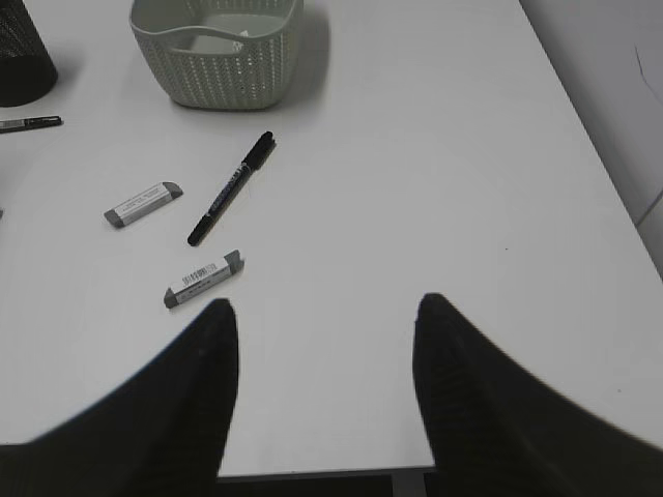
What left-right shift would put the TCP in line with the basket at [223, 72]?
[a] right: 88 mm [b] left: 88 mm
b
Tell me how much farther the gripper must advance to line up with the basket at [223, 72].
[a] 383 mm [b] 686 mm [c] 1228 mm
a
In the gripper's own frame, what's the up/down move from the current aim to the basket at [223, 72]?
Up: 11 mm.
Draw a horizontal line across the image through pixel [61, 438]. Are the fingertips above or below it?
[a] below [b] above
b
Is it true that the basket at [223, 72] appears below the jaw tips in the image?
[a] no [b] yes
a
